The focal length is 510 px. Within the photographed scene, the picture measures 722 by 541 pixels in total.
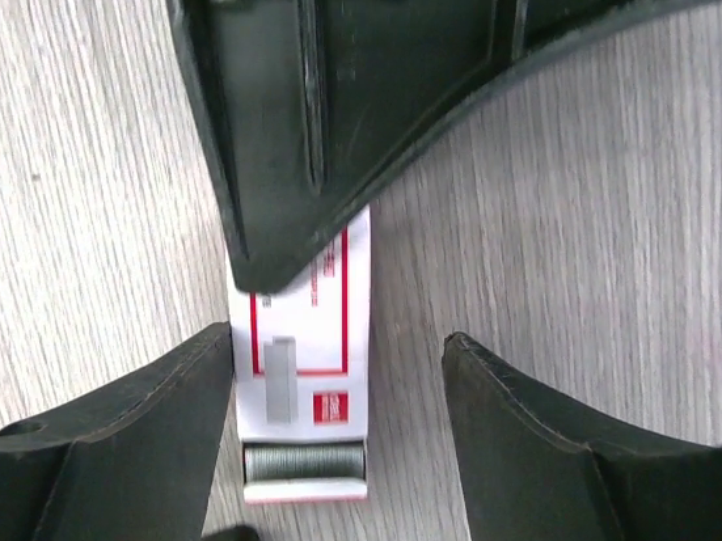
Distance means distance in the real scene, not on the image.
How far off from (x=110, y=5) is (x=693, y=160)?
0.569 ft

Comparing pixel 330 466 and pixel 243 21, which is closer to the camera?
pixel 243 21

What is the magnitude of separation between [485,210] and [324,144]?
2.46 inches

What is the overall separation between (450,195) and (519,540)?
0.311 ft

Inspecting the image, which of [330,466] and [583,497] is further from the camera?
[330,466]

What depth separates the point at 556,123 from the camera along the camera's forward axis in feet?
0.49

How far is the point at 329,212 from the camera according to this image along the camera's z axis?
0.395 feet

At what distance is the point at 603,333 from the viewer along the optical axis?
162 millimetres

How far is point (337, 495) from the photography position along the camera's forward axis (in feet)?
0.49

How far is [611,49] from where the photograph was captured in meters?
0.15

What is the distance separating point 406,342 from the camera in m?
0.16

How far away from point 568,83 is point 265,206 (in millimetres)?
95

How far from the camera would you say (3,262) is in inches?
5.81

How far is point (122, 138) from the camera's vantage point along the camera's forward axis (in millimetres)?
144

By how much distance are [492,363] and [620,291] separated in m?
0.07

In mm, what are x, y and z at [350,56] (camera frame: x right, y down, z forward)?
(-2, -42, 101)

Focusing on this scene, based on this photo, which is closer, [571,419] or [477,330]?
[571,419]

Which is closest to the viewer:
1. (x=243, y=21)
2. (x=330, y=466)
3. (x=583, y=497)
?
(x=583, y=497)

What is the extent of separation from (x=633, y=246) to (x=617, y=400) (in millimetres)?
50

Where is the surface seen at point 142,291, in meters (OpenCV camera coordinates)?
(-0.066, 0.006, 0.151)

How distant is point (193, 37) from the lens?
91 millimetres

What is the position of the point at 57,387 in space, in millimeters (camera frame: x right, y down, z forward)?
(-94, 36, 154)

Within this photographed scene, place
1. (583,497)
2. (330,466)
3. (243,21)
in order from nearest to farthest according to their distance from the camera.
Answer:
(583,497)
(243,21)
(330,466)
